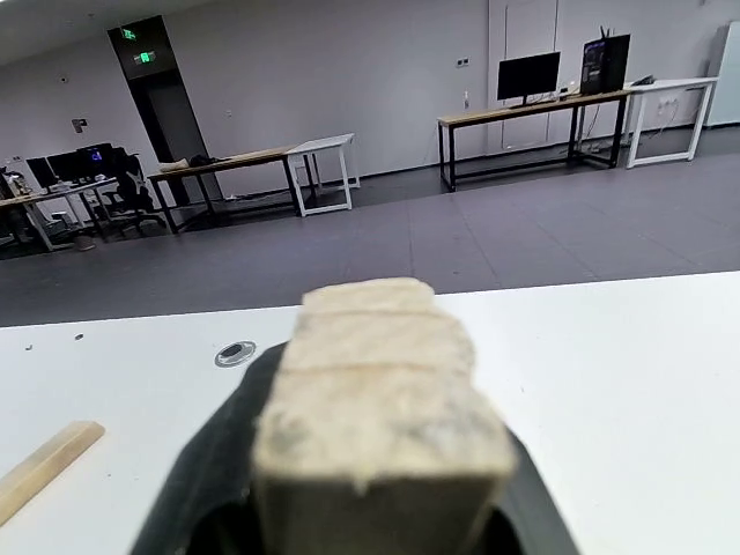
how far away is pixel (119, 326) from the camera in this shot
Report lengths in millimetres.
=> Approx. 518 mm
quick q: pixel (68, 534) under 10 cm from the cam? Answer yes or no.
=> No
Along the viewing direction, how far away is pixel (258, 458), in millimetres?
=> Approx. 52 mm
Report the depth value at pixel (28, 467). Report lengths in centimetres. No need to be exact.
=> Approx. 31 cm
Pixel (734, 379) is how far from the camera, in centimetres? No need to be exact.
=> Approx. 27 cm
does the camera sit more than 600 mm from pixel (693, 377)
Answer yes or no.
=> No
